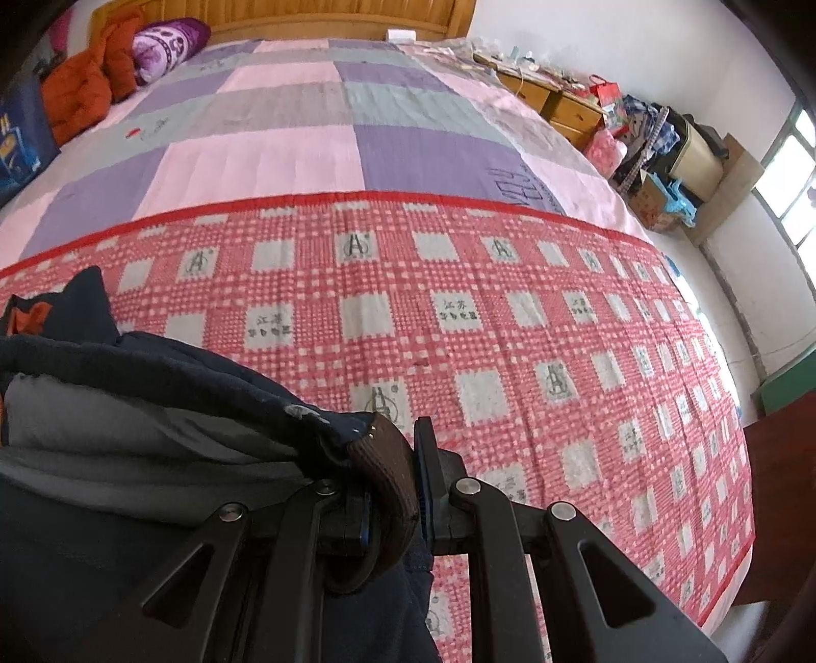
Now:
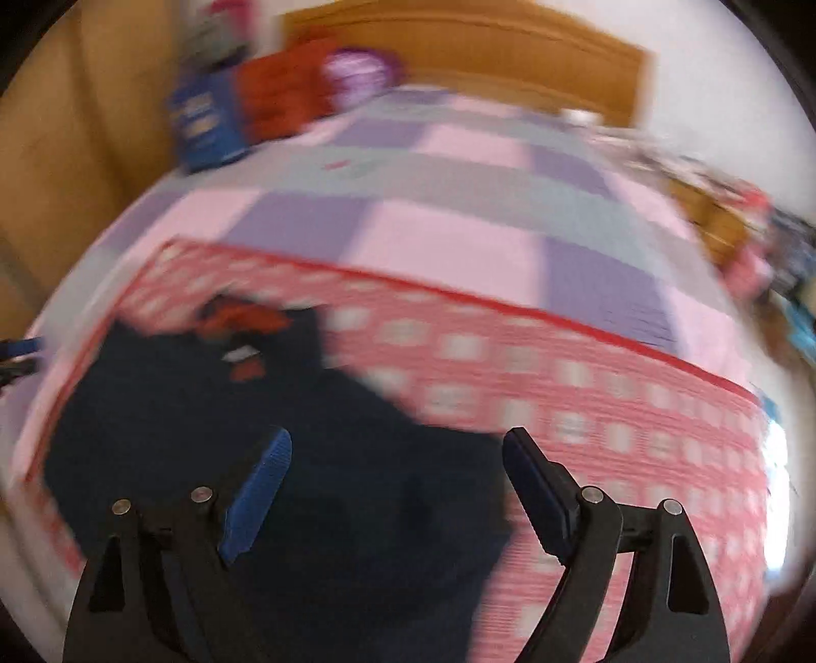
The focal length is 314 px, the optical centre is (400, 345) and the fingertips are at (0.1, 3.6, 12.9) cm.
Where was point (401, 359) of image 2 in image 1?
[202, 292]
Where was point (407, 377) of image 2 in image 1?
[212, 310]
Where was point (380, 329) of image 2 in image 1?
[176, 268]
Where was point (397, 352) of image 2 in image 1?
[197, 285]
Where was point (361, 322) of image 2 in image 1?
[154, 270]
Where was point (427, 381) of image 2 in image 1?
[239, 307]
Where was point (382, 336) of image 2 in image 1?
[179, 274]
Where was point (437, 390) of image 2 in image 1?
[254, 314]
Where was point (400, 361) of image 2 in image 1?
[202, 295]
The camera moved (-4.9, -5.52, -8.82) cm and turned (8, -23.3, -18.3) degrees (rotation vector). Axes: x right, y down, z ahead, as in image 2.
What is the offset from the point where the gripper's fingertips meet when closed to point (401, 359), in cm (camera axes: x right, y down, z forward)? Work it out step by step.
In image 1: (202, 292)
Lens distortion: too large to triangulate
Depth by eye ≈ 34.8 cm
Right of the camera = (x − centre x) × depth ÷ focal length = (401 − 400) × 34.8 ÷ 314 = 0.1 cm
Down from the camera = (y − centre y) × depth ÷ focal length = (359 − 345) × 34.8 ÷ 314 = 1.6 cm
From the fingertips = (right, down, depth) − fingertips = (0.1, 1.6, 34.8) − (0.1, 3.6, 12.9) = (0.0, -2.0, 21.9) cm
If I closed now, would that point be between the fingertips? no
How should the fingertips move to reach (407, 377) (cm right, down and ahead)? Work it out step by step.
In image 1: (212, 310)
Lens distortion: too large to triangulate
Depth by eye ≈ 33.5 cm
Right of the camera = (x − centre x) × depth ÷ focal length = (407 − 400) × 33.5 ÷ 314 = 0.7 cm
Down from the camera = (y − centre y) × depth ÷ focal length = (377 − 345) × 33.5 ÷ 314 = 3.4 cm
From the fingertips = (right, down, depth) − fingertips = (0.7, 3.4, 33.5) − (0.1, 3.6, 12.9) = (0.6, -0.2, 20.6) cm
If I closed now, would that point be between the fingertips? no
